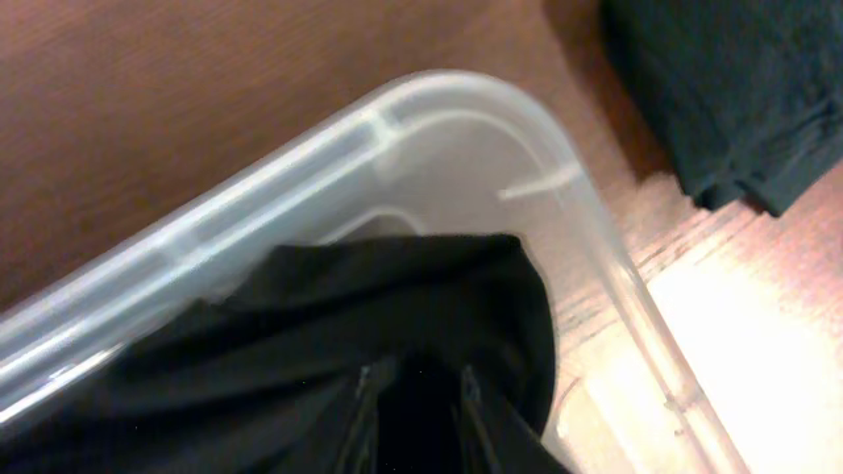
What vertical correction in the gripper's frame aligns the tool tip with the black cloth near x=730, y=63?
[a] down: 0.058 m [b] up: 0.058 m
b
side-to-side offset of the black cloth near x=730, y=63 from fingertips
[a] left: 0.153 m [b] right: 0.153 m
b
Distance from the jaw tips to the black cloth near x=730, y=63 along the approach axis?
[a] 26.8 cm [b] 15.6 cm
b
